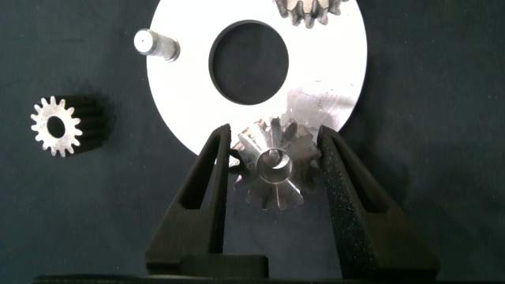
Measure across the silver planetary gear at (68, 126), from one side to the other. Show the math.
Actual size: about 3.8 cm
Opposite edges: (67, 96), (69, 152)
Apparent size = sqrt((69 - 67)^2 + (152 - 96)^2) = 56 px
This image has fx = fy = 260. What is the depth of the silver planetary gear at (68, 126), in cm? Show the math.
Depth = focal length * actual size / apparent size = 260 * 3.8 / 56 = 17.6 cm
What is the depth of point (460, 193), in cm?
15.4
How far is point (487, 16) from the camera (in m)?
0.14
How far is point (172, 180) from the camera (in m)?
0.19
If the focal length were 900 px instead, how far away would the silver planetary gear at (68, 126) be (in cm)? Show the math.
Depth = focal length * actual size / apparent size = 900 * 3.8 / 56 = 61.1 cm
